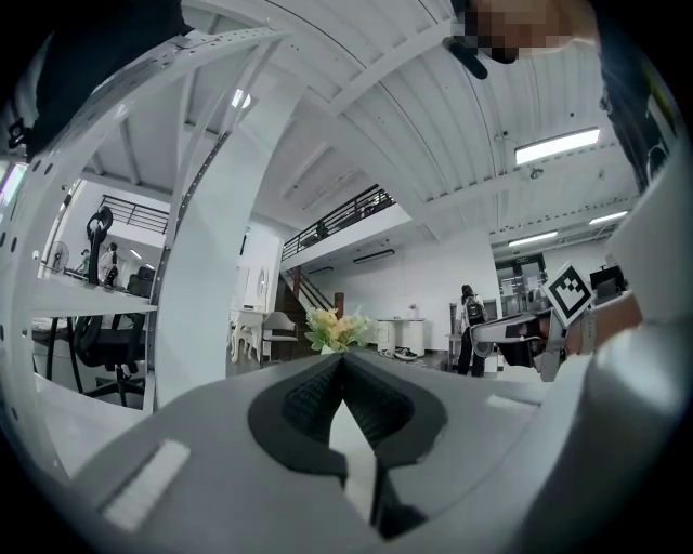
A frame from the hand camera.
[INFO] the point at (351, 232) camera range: 11.7 ft.
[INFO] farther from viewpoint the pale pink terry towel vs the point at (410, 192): Not in view.
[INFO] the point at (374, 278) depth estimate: 13.9 ft.
